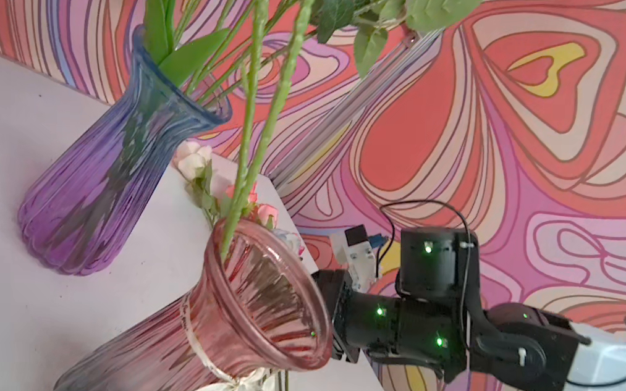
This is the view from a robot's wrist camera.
Input: Estimate the real-world distance between pixel (494, 367) and pixel (27, 122). [cm]
Output: 56.6cm
Input: Estimate the real-world distance between pixel (607, 309) and pixel (190, 335). [cm]
Output: 70.9cm
Input: Estimate the real-world distance between pixel (516, 385) and pixel (387, 12). [cm]
Output: 32.1cm
